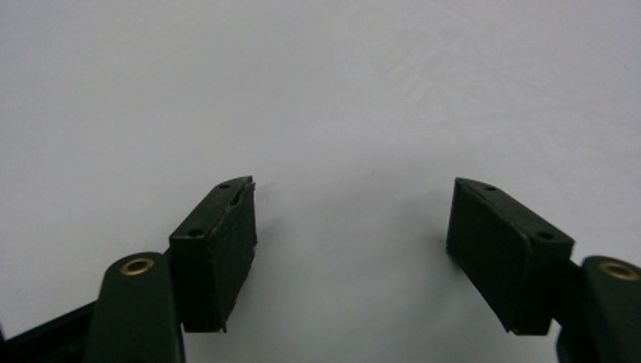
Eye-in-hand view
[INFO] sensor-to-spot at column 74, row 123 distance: 14 cm
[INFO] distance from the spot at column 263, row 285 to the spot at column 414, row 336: 5 cm
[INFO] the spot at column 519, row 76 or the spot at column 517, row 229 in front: The spot at column 517, row 229
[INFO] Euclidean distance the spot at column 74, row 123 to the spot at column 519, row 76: 20 cm
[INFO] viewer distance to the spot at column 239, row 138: 14 cm
